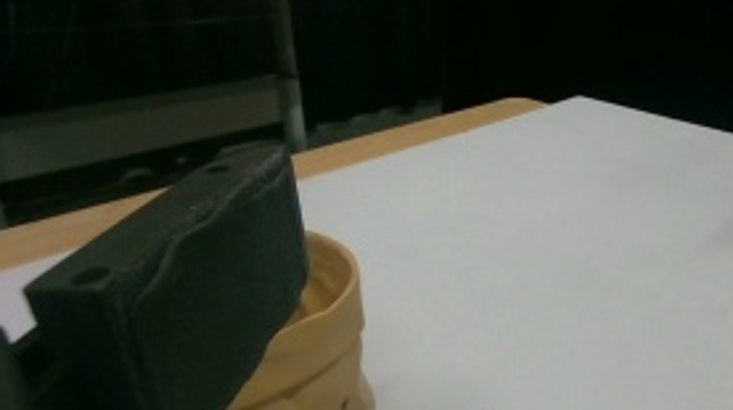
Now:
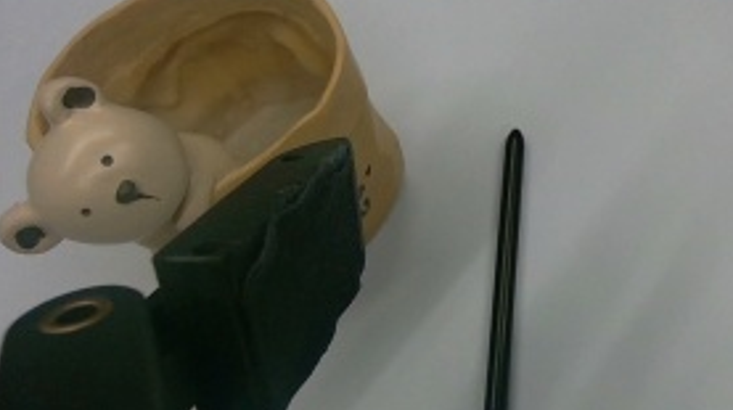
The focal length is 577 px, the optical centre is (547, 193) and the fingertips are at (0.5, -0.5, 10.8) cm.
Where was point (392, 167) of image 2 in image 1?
out of view
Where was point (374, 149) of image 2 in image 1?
[354, 385]
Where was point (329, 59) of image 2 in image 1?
[338, 294]
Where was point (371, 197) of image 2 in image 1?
out of view
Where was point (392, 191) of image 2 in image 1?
out of view
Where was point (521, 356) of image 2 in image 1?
out of view
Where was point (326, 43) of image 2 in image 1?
[338, 285]
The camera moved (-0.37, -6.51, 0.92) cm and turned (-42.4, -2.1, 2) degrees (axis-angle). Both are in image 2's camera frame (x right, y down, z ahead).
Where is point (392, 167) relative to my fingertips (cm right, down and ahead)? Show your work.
Match in image 1: out of view, so can't triangulate
Depth by eye ≈ 19.3 cm
Right of the camera = (x - centre x) · depth / focal length = (392 - 547) · 19.3 / 577 = -5.2 cm
Down from the camera = (y - centre y) · depth / focal length = (167 - 193) · 19.3 / 577 = -0.9 cm
From the fingertips = (right, down, depth) - fingertips = (-5.2, -0.9, 19.3) - (0.5, -0.5, 10.8) = (-5.7, -0.4, 8.5) cm
Between the fingers? no
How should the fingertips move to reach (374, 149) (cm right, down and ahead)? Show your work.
Match in image 1: (354, 385)
Lens distortion: small
Without the rotation = (354, 385) rotated by (42.4, 2.1, -2) degrees = (371, -57)
Shift in y = -57 - 149 = -206 px
Pixels from centre = -57 - 193 = -250 px
Depth = (focal length · move down - pixels from centre · move ahead) / shift = (577 · (-6.51) - (-250) · 0.92) / (-206) = (-3756.27 - (-230)) / (-206) = -3526.27 / (-206) = 17.1 cm
Right of the camera = (x - centre x) · depth / focal length = (374 - 547) · 17.1 / 577 = -5.1 cm
Down from the camera = (y - centre y) · depth / focal length = (149 - 193) · 17.1 / 577 = -1.3 cm
From the fingertips = (right, down, depth) - fingertips = (-5.1, -1.3, 17.1) - (0.5, -0.5, 10.8) = (-5.6, -0.8, 6.3) cm
Between the fingers? no
